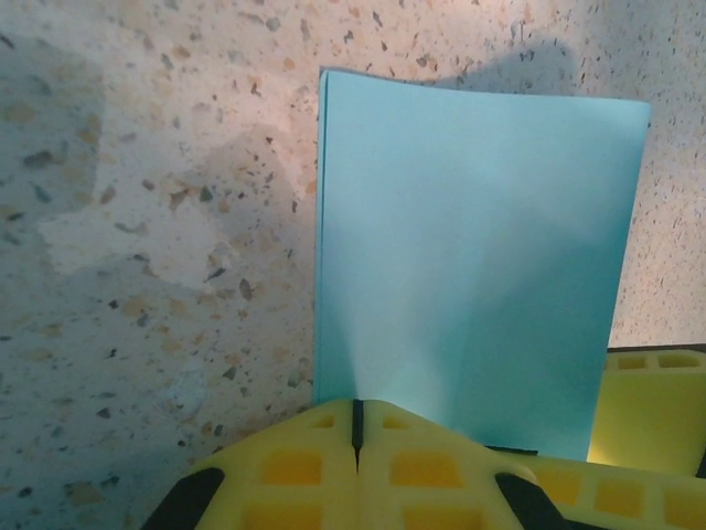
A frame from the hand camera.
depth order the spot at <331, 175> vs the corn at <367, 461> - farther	corn not found
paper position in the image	<474, 265>
